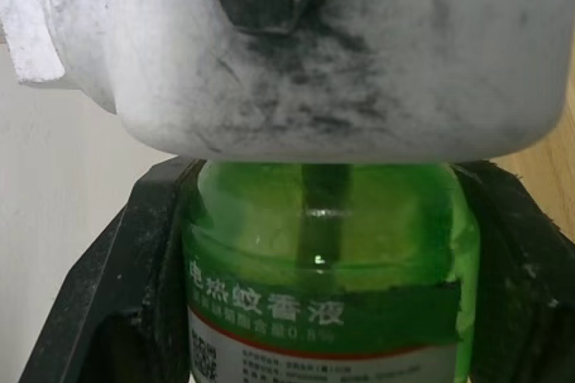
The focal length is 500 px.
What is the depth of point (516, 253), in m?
0.061
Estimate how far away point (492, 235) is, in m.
0.067
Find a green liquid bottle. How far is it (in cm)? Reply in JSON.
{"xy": [324, 305], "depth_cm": 5.6}
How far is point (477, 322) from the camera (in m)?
0.070
